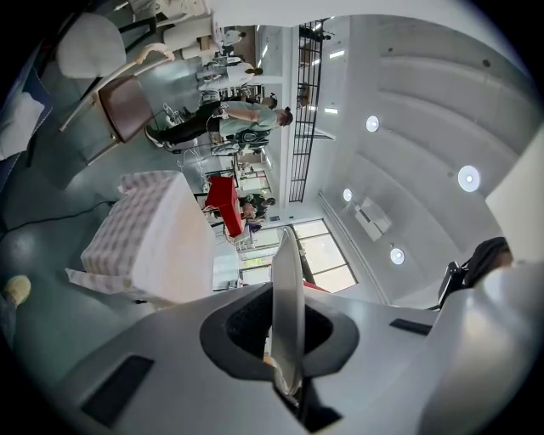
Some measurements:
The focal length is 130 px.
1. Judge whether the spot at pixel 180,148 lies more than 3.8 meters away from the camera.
no
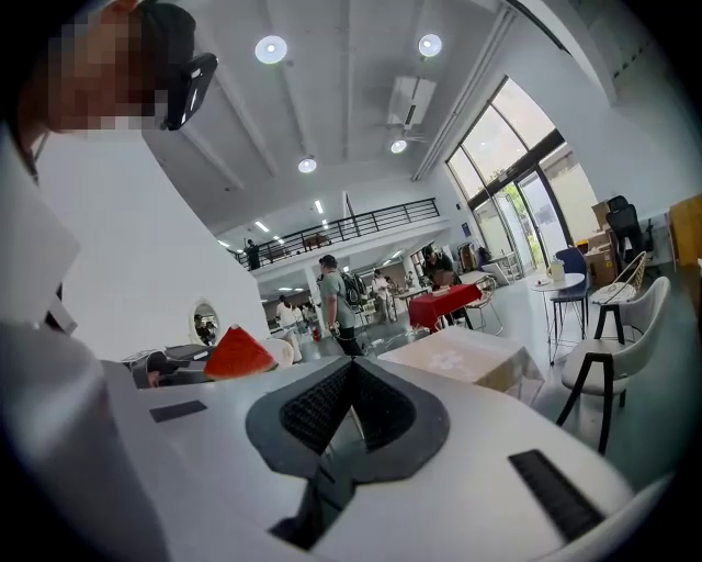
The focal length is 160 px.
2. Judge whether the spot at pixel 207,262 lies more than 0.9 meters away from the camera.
yes
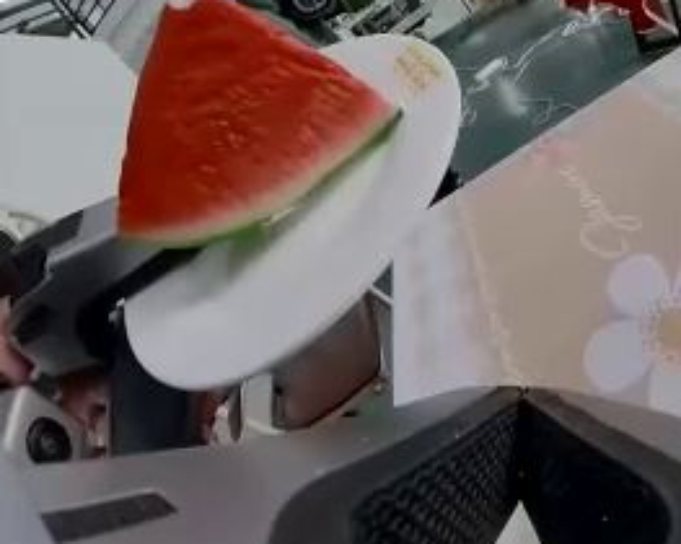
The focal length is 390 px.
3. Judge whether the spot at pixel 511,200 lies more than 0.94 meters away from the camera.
no
